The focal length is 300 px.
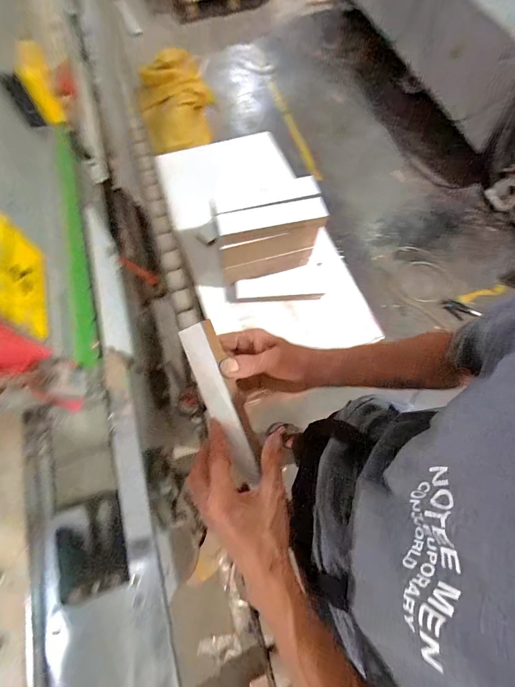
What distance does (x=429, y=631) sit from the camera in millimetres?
182

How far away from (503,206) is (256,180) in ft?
6.191

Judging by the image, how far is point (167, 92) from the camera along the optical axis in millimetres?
1469

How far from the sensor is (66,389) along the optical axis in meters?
0.347

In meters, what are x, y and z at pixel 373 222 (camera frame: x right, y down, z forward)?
(0.787, -0.823, 2.035)

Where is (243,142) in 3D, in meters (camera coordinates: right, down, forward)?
(-0.038, -0.560, 0.835)

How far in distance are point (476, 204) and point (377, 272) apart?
0.880 meters

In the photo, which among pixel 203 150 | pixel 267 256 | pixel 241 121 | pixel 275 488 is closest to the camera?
pixel 275 488

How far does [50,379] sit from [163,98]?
1.726 metres

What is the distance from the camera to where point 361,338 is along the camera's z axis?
662 mm

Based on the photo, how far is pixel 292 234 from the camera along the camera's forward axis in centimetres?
55.9

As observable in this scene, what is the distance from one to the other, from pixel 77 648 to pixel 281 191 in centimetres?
100.7

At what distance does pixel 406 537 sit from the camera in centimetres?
24.8

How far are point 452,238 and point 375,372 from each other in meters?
2.009

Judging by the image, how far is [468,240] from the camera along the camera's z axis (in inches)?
75.98

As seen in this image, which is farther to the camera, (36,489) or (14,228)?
(36,489)

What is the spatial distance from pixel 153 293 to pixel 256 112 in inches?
81.29

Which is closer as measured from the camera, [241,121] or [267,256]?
[267,256]

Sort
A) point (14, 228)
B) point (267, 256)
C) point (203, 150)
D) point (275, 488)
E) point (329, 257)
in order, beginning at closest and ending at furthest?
point (275, 488) → point (14, 228) → point (267, 256) → point (329, 257) → point (203, 150)

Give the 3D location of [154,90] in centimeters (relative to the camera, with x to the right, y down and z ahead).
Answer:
(-50.1, -122.4, 145.1)

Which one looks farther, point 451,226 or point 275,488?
point 451,226

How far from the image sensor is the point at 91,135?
74.2cm

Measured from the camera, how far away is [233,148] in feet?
2.778
